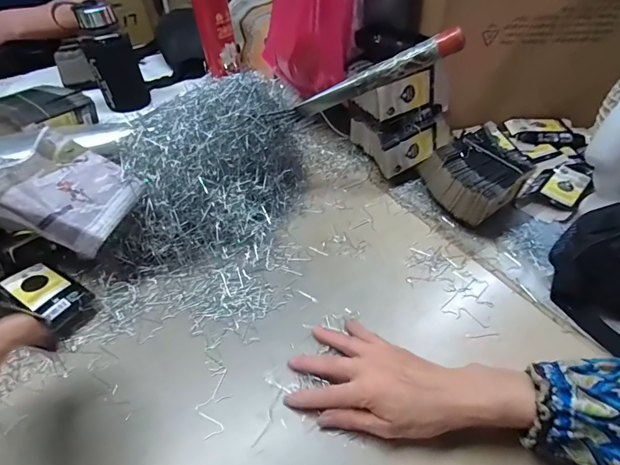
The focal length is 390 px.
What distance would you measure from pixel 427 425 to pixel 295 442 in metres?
0.117

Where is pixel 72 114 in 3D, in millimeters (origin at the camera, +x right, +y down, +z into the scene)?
(-397, -196, 674)

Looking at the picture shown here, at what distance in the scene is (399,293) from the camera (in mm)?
447

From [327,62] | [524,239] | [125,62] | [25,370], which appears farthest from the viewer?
[125,62]

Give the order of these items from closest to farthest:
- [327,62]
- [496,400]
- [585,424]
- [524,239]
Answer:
1. [585,424]
2. [496,400]
3. [524,239]
4. [327,62]

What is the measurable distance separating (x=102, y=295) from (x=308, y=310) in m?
0.236

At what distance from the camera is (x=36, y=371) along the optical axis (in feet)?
1.295

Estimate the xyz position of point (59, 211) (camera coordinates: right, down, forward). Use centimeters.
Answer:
(-26.1, -2.1, 41.6)

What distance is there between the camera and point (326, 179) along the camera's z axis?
60.8 cm

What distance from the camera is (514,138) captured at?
64.1 cm

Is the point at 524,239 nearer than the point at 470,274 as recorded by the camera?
No

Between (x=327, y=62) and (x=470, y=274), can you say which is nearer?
(x=470, y=274)

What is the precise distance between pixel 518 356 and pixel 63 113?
0.744 metres

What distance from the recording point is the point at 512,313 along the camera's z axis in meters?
0.416

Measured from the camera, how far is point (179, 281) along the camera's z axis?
47.1cm

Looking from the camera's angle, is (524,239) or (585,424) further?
(524,239)

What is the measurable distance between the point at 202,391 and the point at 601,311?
0.422 metres

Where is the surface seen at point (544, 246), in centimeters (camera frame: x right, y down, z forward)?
(30.5, 1.8, 49.2)

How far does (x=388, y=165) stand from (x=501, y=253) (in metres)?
0.193

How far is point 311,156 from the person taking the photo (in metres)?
0.649

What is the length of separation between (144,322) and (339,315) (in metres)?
0.217

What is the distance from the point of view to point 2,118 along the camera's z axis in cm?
64.3

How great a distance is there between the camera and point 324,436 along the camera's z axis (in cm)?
33.7
